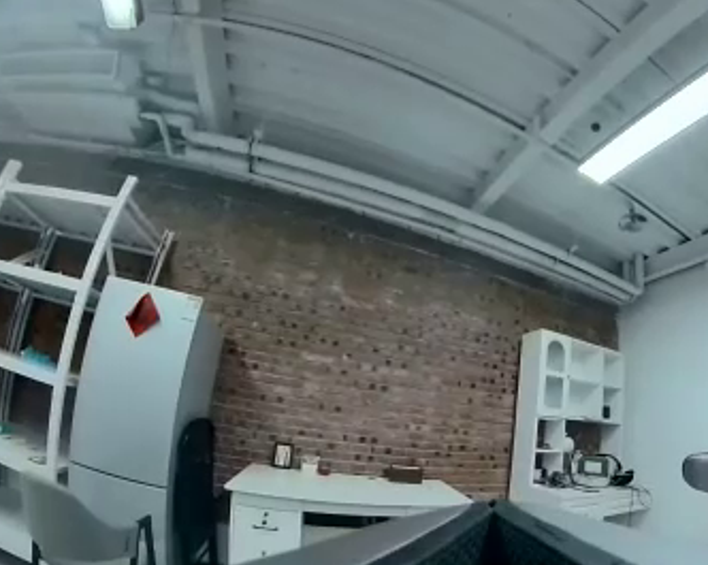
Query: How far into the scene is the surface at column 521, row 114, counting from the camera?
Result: Somewhere near 1.65 metres.
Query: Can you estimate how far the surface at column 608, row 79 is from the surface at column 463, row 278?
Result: Just about 1.63 metres.
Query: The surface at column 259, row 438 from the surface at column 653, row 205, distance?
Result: ~3.14 metres
